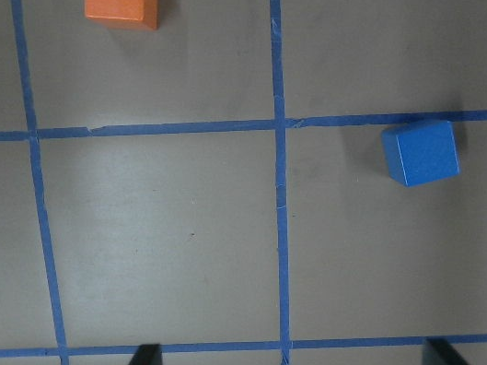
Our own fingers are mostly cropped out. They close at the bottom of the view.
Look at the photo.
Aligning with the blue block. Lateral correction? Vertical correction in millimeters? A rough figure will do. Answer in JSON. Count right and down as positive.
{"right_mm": 128, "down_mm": -74}
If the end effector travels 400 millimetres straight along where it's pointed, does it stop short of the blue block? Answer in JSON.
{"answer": false}
